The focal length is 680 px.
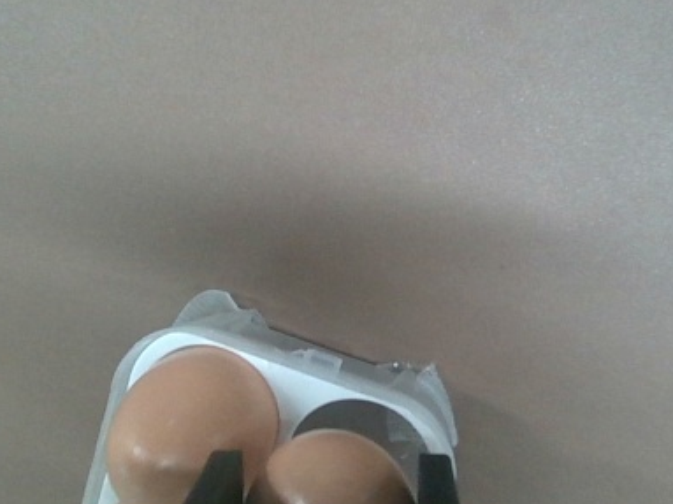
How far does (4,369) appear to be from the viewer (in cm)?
24.6

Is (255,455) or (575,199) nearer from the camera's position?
(255,455)

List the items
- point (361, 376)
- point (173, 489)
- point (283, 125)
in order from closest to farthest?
point (173, 489)
point (361, 376)
point (283, 125)

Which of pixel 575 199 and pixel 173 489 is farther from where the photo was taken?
pixel 575 199

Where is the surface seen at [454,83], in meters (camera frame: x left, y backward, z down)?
(-0.036, -0.206, -0.052)

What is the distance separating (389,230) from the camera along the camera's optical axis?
0.704ft

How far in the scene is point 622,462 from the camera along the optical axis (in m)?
0.207

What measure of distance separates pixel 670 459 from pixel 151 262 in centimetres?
17.8

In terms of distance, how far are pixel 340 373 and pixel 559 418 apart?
0.073m

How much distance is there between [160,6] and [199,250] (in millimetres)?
80

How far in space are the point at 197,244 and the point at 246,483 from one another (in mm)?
84

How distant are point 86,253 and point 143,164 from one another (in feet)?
0.121

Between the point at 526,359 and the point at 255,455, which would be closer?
the point at 255,455

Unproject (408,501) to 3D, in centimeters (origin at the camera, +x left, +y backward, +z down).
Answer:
(-1.6, -14.9, 5.5)

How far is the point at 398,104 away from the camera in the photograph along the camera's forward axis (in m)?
0.210

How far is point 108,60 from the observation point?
227 mm

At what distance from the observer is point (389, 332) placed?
0.218 meters

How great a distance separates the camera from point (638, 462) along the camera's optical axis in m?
0.206

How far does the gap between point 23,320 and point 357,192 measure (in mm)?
126

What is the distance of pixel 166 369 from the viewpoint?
0.182 metres

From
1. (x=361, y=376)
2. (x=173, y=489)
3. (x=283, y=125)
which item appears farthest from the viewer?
(x=283, y=125)

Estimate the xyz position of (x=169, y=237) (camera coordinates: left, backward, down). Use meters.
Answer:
(0.055, -0.229, -0.005)

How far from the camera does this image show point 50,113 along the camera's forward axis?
233 mm
